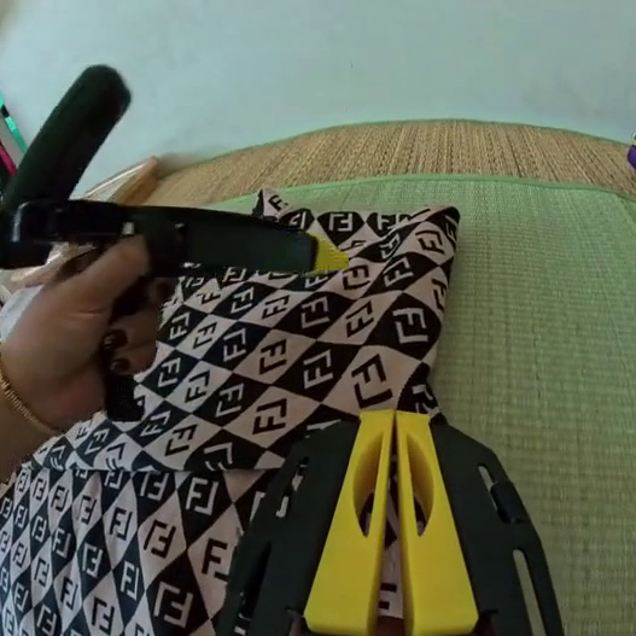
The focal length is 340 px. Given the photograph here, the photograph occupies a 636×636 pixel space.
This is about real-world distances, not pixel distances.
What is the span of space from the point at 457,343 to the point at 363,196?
10.97 inches

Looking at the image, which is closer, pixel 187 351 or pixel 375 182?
pixel 187 351

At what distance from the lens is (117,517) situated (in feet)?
0.743

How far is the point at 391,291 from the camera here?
26.6cm

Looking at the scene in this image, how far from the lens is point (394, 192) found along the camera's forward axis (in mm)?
442

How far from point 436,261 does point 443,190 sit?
0.631 feet

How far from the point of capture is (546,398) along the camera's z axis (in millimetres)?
195

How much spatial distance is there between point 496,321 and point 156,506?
0.304 m

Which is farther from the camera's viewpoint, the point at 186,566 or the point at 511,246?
the point at 511,246

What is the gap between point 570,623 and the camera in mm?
94

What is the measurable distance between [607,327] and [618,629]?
0.754 ft

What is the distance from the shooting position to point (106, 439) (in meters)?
0.282

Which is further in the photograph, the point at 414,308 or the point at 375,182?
the point at 375,182

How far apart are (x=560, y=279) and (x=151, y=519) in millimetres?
399

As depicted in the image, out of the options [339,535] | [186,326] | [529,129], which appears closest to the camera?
[339,535]

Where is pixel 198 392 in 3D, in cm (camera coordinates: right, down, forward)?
(-10.3, 5.8, 28.1)

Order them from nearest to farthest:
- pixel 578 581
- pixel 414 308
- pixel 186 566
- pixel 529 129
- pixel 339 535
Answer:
pixel 339 535 → pixel 578 581 → pixel 186 566 → pixel 414 308 → pixel 529 129

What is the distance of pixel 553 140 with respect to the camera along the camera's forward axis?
1.622ft

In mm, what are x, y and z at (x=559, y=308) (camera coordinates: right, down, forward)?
(201, -20, 245)

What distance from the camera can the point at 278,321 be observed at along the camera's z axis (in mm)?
302

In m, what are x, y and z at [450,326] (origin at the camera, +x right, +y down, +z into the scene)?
(0.106, 0.004, 0.264)

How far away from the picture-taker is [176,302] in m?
0.392

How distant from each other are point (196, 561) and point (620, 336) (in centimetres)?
36.3
